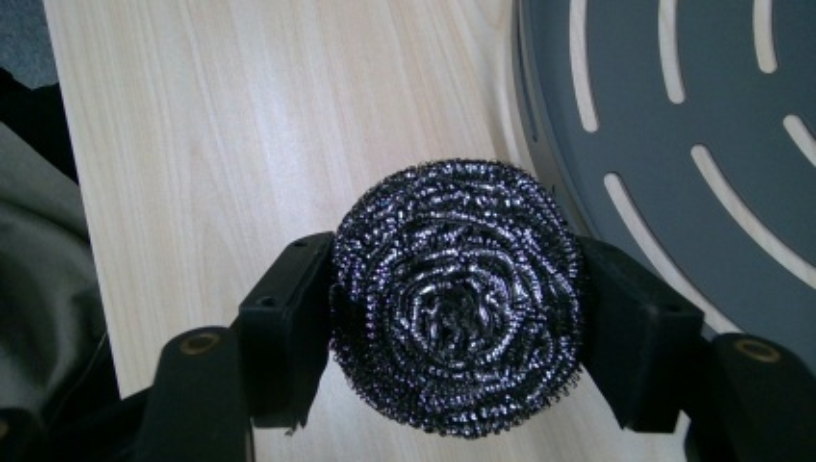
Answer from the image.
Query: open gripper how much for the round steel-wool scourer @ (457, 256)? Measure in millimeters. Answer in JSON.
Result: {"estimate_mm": 43}
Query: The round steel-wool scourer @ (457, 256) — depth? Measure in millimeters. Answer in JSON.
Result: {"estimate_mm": 69}
